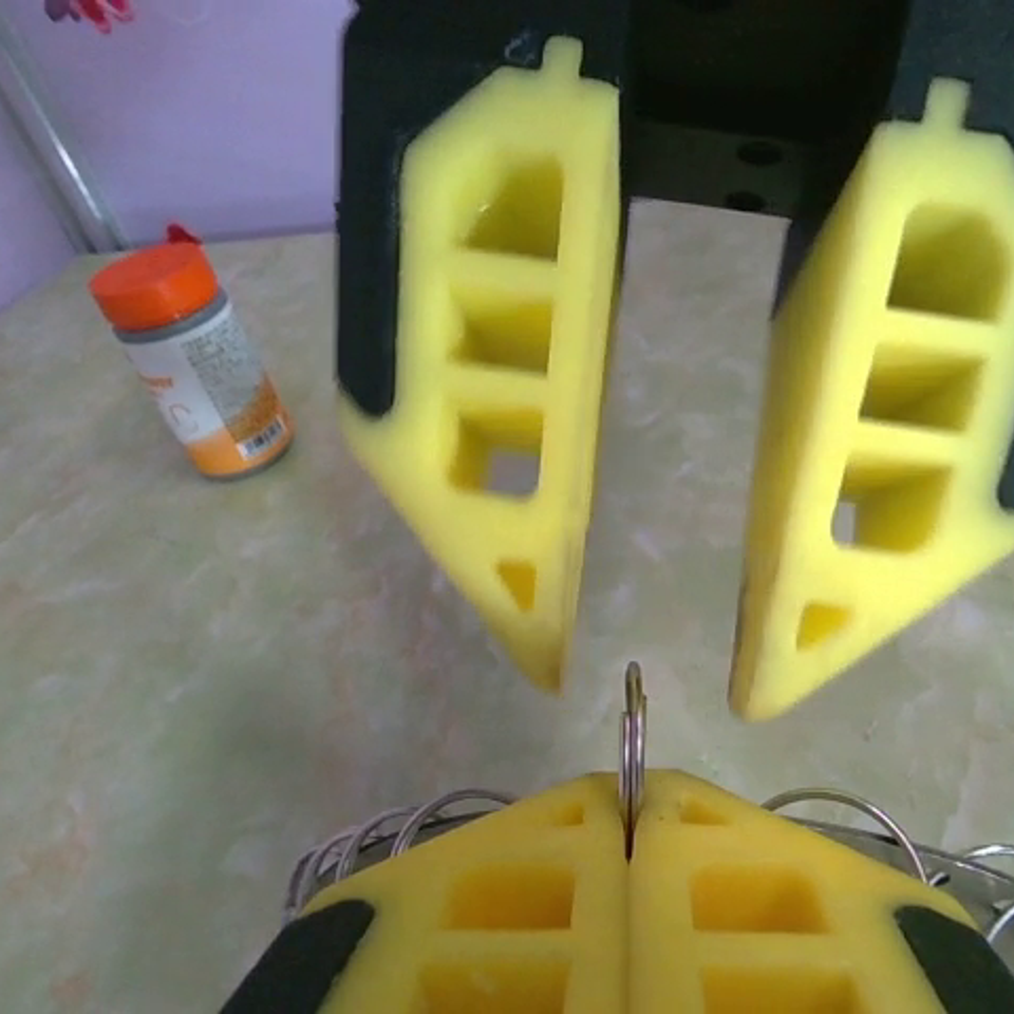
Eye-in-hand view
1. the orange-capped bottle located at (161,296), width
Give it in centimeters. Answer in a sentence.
The width across the orange-capped bottle located at (161,296) works out to 5.0 centimeters.
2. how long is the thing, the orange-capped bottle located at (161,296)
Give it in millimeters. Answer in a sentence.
Judging from the image, the orange-capped bottle located at (161,296) is about 114 millimeters long.
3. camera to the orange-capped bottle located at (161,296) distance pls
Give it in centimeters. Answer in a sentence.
The range from the camera to the orange-capped bottle located at (161,296) is 36.7 centimeters.
